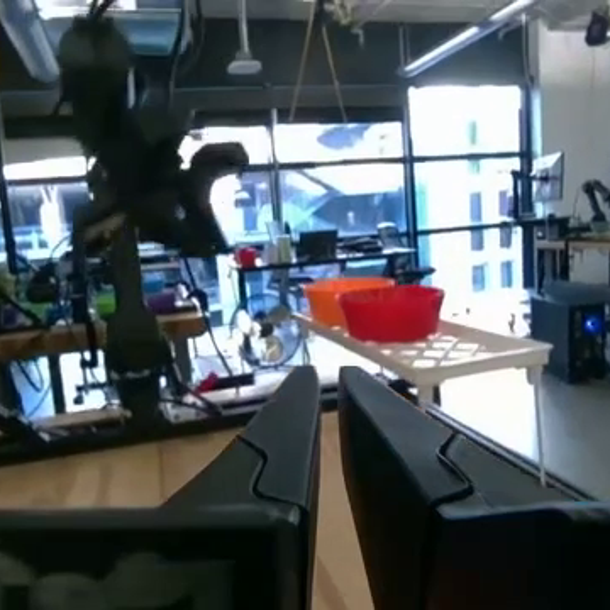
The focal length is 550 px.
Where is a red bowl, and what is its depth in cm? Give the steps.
Location: (393, 314)
Opposite edges: (343, 313), (439, 313)
Size in pixels = 439 - 343 = 96 px
True size ~ 10.3 cm
Distance = focal length * true size / size in pixels = 550 * 10.3 / 96 = 59.0 cm
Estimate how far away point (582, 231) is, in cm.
376.2
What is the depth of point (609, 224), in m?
3.66
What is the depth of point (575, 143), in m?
4.31
